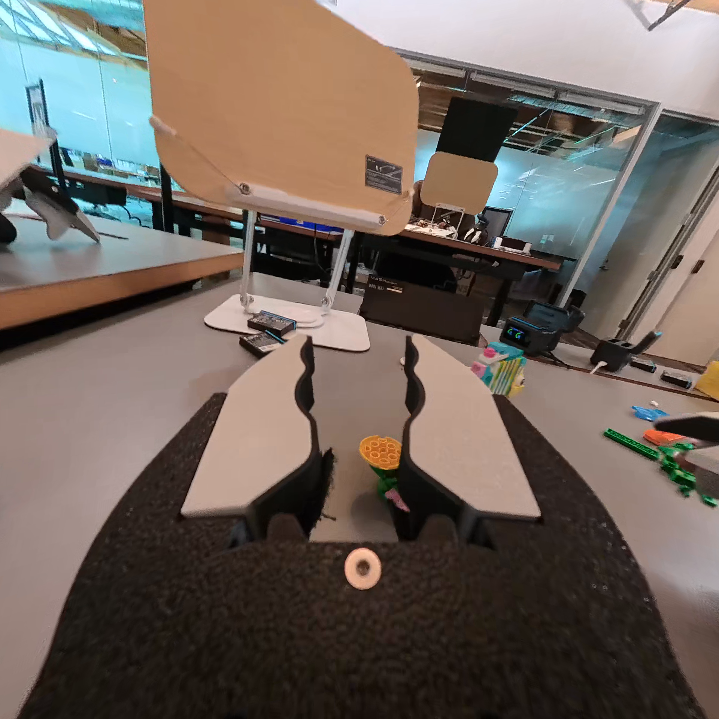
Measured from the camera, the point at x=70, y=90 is 11.5 feet away.
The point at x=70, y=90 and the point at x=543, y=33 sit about 16.7 feet from each other.
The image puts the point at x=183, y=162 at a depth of 1.0 feet.
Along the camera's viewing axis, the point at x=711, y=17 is 8.7 feet out.
